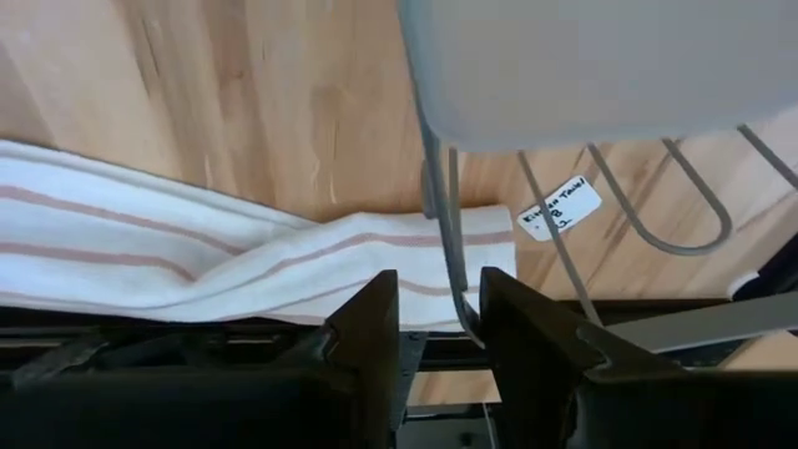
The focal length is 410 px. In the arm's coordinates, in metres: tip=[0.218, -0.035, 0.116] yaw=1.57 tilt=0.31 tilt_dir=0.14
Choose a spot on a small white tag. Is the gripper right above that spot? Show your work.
Small white tag: pixel (555, 207)
Where the gripper would land: (409, 98)
Gap right in the picture ≈ 0.101 m
Gap up in the picture ≈ -0.082 m
Picture right, in the arm's axes = (cos(yaw), sin(yaw)) = (cos(1.57), sin(1.57)) = (0.001, 1.000)
Picture up, in the arm's axes = (-sin(yaw), cos(yaw)) = (-1.000, 0.001)
Move = gap right * picture right + gap up * picture up = 0.101 * (0.001, 1.000) + (-0.082) * (-1.000, 0.001) = (0.082, 0.101) m
New position = tip + move = (0.218, -0.035) + (0.082, 0.101) = (0.300, 0.066) m
Length of the move = sqrt(0.082^2 + 0.101^2) = 0.130 m
Lined up (within 0.02 m)? 0.130 >= 0.02, so no
